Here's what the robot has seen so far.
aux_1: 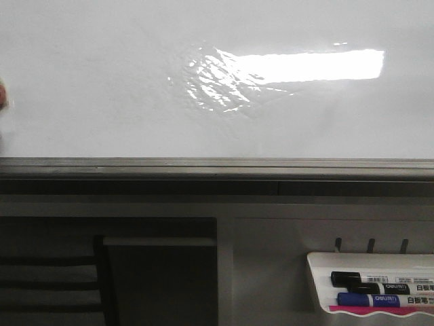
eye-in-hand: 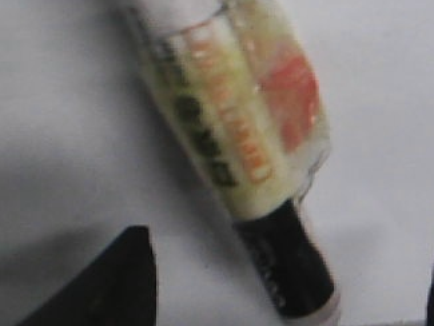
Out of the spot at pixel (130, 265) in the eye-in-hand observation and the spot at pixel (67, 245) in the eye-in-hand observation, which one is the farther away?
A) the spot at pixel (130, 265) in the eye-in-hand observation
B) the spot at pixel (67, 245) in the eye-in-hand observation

B) the spot at pixel (67, 245) in the eye-in-hand observation

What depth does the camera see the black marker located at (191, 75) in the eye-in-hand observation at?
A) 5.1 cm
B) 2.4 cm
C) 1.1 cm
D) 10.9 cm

D) 10.9 cm

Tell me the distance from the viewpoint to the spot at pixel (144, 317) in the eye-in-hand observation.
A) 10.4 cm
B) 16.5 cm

A) 10.4 cm

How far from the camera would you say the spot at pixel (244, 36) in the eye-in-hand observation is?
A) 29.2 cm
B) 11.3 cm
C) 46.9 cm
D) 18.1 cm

B) 11.3 cm

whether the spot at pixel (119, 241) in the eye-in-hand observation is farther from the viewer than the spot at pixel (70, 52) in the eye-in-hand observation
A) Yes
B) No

B) No

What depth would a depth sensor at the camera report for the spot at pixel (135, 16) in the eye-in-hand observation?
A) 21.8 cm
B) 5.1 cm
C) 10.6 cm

C) 10.6 cm

